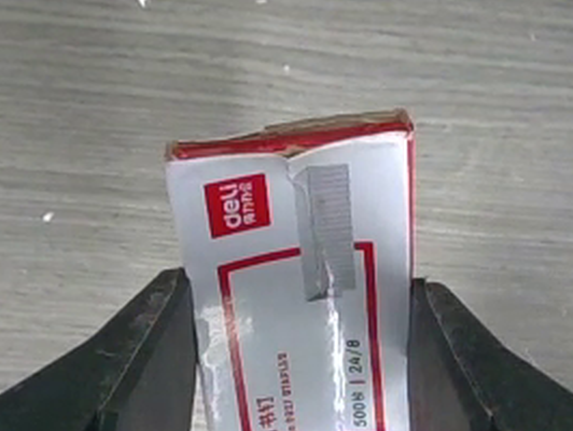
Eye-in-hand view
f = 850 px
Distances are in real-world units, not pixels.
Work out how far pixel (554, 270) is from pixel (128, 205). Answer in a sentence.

The distance separating pixel (554, 270) and pixel (128, 205) is roughly 149 millimetres.

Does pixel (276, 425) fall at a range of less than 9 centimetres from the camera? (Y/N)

N

